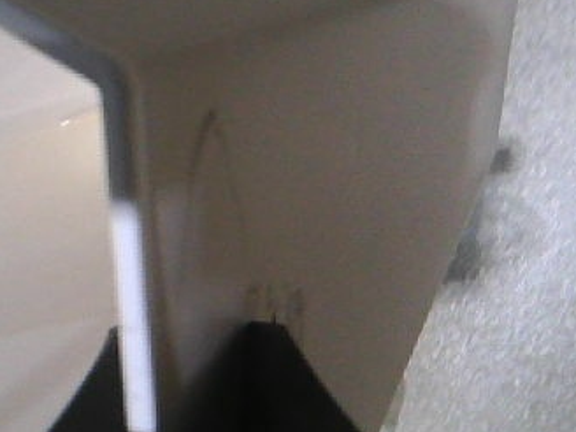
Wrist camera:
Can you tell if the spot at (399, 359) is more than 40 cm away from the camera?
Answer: No.
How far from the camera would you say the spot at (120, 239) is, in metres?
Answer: It's about 0.08 m away.
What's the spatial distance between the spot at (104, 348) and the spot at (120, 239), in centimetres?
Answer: Straight line: 3 cm.
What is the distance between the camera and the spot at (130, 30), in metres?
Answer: About 0.08 m from the camera.
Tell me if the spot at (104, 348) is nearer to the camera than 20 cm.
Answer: Yes.
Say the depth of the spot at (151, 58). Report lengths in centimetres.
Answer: The depth is 8 cm.
